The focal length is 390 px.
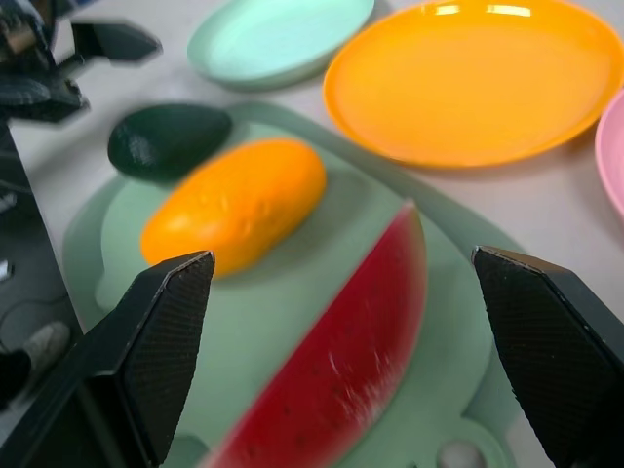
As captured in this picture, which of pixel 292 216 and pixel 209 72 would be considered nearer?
pixel 292 216

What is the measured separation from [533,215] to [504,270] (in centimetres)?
13.6

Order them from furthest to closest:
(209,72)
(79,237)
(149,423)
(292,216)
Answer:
(209,72)
(79,237)
(292,216)
(149,423)

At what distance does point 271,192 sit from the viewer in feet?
0.657

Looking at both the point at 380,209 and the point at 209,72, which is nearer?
the point at 380,209

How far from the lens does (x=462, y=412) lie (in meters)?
0.154

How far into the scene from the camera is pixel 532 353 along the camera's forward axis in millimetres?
75

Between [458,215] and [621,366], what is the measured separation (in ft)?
0.530

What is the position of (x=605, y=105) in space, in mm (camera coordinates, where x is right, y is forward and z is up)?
(165, 210, 71)

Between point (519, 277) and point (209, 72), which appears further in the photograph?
point (209, 72)

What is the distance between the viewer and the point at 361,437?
0.153m

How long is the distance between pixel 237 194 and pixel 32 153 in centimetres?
28.9

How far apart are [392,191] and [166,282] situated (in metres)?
0.181

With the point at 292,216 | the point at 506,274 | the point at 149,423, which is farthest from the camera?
the point at 292,216

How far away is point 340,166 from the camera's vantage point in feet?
0.833

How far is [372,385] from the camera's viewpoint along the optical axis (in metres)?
0.138

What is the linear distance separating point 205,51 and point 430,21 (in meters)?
0.215

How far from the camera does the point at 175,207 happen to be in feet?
0.644

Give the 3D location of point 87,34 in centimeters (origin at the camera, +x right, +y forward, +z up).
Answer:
(-15.4, 26.8, 14.1)

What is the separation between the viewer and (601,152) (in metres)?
0.189

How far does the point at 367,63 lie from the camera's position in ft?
0.999

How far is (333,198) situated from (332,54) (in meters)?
0.148

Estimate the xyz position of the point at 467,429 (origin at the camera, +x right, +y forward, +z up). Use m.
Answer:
(0.064, 0.151, -0.077)
